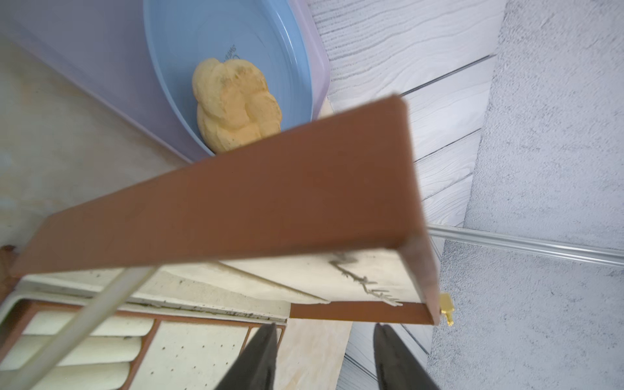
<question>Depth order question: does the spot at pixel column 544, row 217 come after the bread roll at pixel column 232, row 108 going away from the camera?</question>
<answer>Yes</answer>
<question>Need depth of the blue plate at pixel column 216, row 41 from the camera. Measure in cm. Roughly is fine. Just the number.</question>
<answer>21</answer>
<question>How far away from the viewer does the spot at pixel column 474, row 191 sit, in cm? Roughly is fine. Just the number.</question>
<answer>54</answer>
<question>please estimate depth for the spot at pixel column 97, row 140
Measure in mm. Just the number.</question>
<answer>155</answer>
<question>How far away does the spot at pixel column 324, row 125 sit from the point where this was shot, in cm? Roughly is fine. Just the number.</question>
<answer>4</answer>
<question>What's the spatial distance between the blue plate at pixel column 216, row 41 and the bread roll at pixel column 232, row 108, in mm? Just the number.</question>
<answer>73</answer>
